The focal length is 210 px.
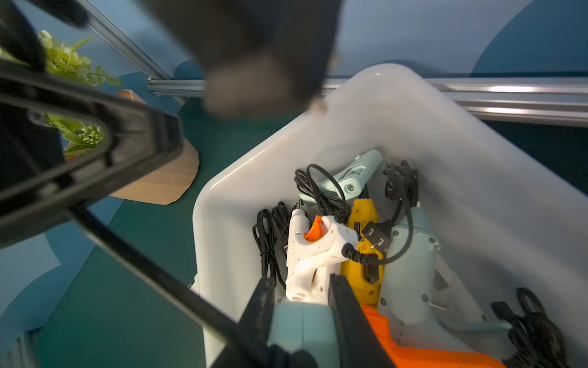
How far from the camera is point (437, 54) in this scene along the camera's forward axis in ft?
0.843

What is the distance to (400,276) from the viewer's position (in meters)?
0.192

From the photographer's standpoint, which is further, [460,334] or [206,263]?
[206,263]

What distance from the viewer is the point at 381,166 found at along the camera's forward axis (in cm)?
30.9

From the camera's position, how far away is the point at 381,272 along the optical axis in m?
0.211

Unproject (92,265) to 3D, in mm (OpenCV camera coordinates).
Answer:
(-522, 221, 534)

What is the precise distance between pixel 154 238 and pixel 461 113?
1.918 ft

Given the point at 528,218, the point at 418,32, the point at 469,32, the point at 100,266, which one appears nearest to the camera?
the point at 528,218

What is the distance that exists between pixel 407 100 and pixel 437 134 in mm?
44

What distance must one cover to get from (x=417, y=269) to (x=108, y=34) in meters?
0.791

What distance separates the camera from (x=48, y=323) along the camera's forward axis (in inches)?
20.20

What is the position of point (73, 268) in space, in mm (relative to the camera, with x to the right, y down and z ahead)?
(-608, 242, 568)

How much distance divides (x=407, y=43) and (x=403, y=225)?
213 mm

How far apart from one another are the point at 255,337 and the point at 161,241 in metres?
0.499

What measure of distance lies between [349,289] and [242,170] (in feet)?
0.704

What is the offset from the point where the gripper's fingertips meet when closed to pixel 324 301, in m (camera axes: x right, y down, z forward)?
(0.030, 0.067, 0.109)

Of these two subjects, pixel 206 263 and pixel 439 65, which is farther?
pixel 439 65

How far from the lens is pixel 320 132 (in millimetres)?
265

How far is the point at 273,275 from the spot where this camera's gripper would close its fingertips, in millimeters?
205

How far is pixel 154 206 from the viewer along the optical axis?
1.728 ft

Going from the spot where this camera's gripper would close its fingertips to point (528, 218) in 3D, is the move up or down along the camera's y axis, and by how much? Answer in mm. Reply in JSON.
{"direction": "up", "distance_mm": 19}

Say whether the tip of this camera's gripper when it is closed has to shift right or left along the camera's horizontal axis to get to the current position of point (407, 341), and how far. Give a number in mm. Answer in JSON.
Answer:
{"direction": "right", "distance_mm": 94}

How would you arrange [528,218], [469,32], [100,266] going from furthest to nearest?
[100,266], [469,32], [528,218]

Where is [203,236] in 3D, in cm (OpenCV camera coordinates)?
(-11.0, 7.1, 25.1)

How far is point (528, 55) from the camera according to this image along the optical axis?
0.216 metres

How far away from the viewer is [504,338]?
18.0cm

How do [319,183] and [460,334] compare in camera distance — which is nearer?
[460,334]
